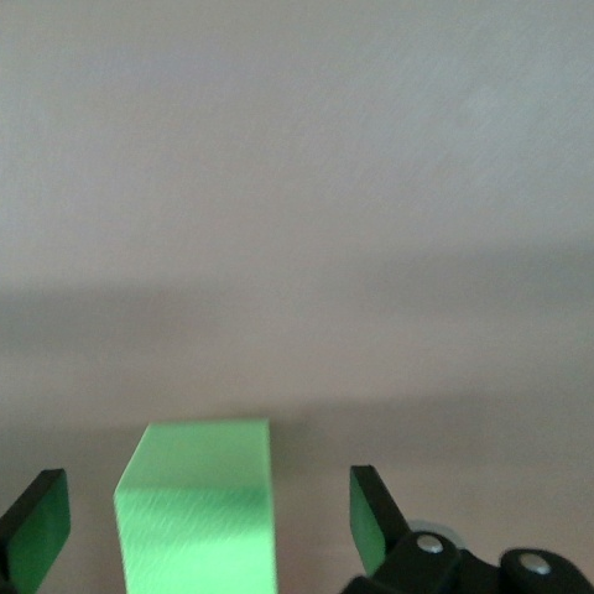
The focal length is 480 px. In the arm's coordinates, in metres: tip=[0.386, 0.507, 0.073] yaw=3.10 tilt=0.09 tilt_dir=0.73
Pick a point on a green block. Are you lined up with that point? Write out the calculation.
Green block: pixel (197, 495)
Where the gripper would land: (228, 395)
Offset right in the image ~ -0.006 m
Offset up in the image ~ -0.011 m
Image right, in the arm's axes = (cos(yaw), sin(yaw)) = (cos(3.10), sin(3.10)) = (-0.999, 0.042)
Image up, in the arm's axes = (-sin(yaw), cos(yaw)) = (-0.042, -0.999)
Move = offset right * image right + offset up * image up = -0.006 * (-0.999, 0.042) + (-0.011) * (-0.042, -0.999) = (0.006, 0.011) m
Goal = tip + move = (0.386, 0.507) + (0.006, 0.011) = (0.392, 0.518) m
Distance to move = sqrt(0.006**2 + 0.011**2) = 0.013 m
Lined up (within 0.02 m)? 0.013 < 0.02, so yes
